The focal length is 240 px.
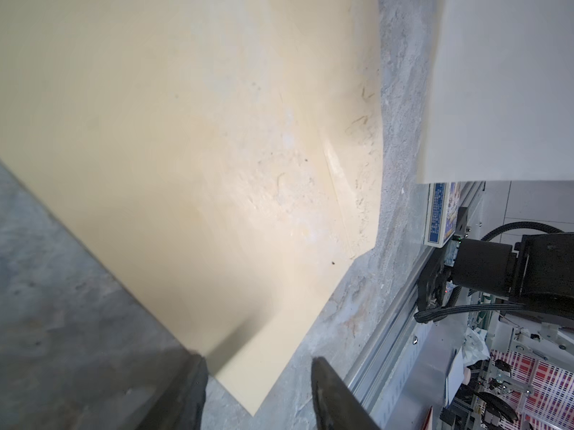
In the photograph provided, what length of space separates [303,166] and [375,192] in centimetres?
9.0

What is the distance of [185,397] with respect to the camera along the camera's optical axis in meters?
0.062

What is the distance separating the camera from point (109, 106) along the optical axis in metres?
0.060

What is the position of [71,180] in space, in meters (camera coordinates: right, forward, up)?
(-0.055, 0.056, 0.008)

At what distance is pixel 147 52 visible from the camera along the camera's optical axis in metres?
0.066

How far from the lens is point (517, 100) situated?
0.097 meters

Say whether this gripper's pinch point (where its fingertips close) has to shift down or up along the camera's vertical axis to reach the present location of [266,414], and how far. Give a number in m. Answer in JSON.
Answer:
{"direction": "down", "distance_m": 0.046}

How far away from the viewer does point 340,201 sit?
15.4 centimetres

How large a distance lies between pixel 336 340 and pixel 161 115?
0.566 ft

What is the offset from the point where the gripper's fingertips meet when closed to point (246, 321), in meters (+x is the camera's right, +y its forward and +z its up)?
(-0.007, 0.016, 0.010)

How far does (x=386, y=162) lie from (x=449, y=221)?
0.173m

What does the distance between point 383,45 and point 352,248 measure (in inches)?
5.02

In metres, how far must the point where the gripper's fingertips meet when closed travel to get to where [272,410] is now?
0.060

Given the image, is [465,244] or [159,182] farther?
[465,244]

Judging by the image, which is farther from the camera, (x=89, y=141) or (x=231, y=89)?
(x=231, y=89)

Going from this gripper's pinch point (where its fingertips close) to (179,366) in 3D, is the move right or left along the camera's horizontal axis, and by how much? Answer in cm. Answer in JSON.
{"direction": "left", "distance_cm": 2.9}

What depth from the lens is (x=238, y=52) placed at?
3.41 inches

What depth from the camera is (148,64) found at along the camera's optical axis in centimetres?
6.6

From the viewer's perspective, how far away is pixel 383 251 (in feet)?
0.724

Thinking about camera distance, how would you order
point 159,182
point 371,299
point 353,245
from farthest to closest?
point 371,299, point 353,245, point 159,182

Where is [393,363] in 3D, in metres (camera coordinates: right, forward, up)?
(0.117, 0.276, -0.156)

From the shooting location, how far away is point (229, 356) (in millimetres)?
101

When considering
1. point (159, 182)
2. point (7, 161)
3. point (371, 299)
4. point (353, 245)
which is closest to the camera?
point (7, 161)

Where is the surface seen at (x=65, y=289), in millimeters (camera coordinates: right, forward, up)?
(-59, 57, -19)

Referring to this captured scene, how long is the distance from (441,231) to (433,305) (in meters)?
0.087

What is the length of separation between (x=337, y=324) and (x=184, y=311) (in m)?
0.124

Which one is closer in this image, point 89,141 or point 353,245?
point 89,141
